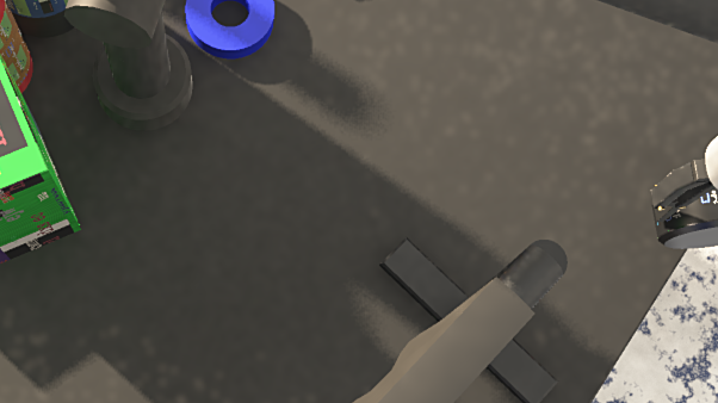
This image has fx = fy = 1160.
camera proximity the spot at pixel (706, 250) vs the spot at pixel (707, 223)	spot at pixel (707, 223)
camera proximity the can seen at (717, 221) vs the spot at pixel (477, 93)	can seen at (717, 221)
estimated depth of the spot at pixel (452, 193) (cm)	93.5
